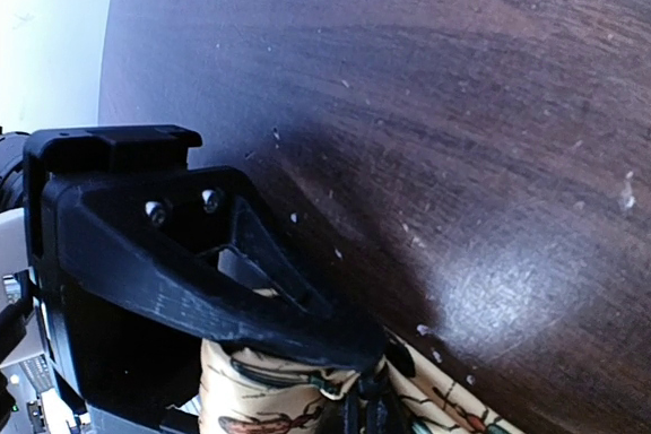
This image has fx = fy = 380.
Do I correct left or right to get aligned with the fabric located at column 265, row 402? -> Left.
